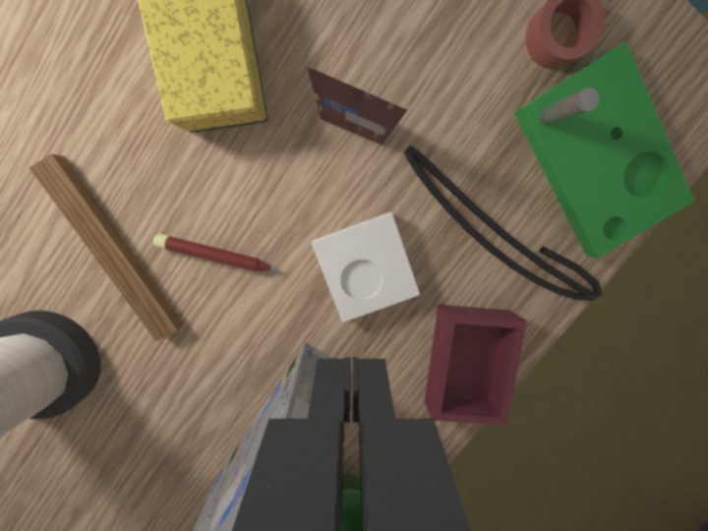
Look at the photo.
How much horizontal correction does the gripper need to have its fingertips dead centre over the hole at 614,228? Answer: 22.0 cm.
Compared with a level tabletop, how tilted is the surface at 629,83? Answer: 0 degrees.
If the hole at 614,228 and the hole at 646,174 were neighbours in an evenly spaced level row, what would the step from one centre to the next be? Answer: 4.6 cm.
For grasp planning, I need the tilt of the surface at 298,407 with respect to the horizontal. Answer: 90 degrees.
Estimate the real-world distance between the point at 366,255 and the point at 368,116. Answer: 10.3 cm.
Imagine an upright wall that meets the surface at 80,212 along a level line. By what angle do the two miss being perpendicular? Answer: 0 degrees.
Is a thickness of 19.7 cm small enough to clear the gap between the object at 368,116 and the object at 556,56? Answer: Nope.
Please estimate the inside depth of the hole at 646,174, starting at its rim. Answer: 0.7 cm.
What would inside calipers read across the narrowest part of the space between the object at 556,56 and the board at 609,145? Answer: 0.8 cm.
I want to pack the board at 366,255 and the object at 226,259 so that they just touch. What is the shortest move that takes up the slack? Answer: 3.6 cm.
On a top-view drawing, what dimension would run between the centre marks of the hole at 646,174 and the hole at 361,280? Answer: 23.7 cm.
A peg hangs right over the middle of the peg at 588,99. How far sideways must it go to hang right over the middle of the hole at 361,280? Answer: 18.7 cm.
